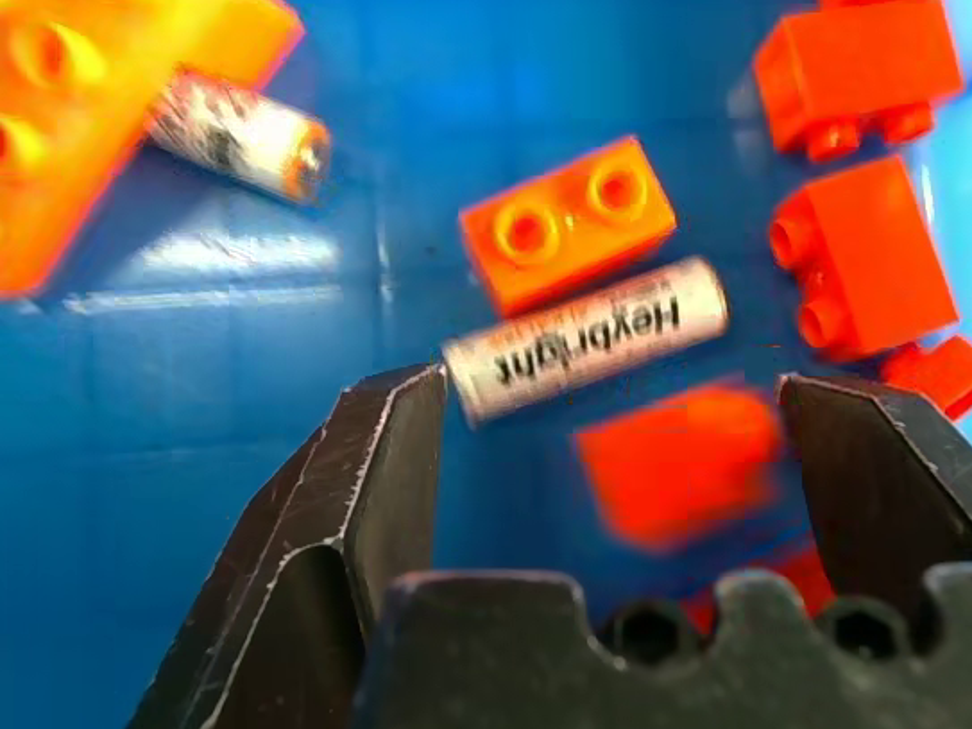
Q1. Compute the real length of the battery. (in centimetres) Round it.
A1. About 5 centimeters

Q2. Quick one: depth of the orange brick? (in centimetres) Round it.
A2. About 11 centimeters

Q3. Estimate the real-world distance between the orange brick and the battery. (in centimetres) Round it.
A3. About 2 centimeters

